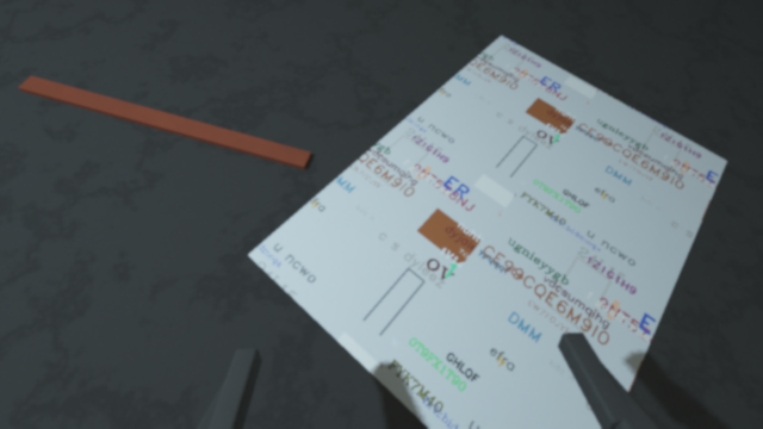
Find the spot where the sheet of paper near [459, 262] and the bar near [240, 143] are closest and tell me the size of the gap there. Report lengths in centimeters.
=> Approx. 2 centimetres.
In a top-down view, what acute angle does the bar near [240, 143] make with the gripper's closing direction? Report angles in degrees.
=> Approx. 18°.
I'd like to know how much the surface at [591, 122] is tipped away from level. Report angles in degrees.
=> Approx. 0°.
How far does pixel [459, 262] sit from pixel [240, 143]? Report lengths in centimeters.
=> Approx. 17 centimetres.
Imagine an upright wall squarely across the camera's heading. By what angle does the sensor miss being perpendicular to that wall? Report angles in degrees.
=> Approx. 28°.
